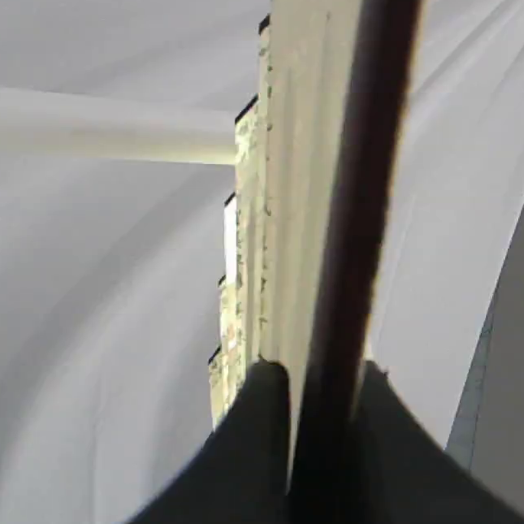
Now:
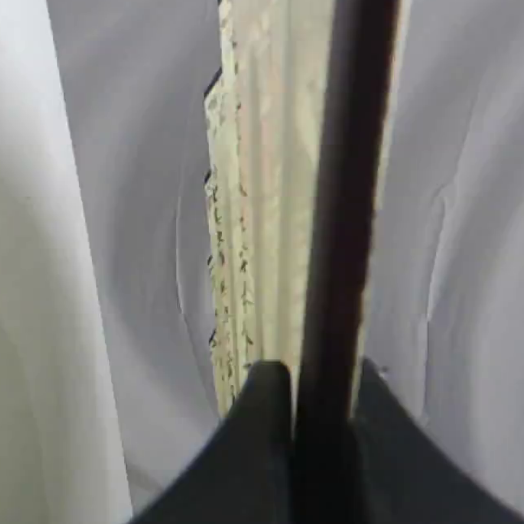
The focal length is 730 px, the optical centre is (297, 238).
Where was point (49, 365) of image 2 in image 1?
out of view
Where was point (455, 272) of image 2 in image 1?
hidden
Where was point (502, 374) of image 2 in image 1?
out of view
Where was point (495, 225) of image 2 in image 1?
hidden
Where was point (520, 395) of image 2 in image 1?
out of view
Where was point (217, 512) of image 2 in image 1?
on the gripper
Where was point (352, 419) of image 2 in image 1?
on the gripper
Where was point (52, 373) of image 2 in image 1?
out of view
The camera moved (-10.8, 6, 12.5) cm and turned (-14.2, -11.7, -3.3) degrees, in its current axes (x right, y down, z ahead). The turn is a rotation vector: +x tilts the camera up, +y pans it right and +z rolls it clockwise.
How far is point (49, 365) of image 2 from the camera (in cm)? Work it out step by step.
In image 1: out of view, so can't triangulate
Depth ≈ 39.3 cm
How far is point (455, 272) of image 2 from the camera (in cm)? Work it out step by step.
In image 1: hidden, so can't triangulate
Depth ≈ 143.8 cm
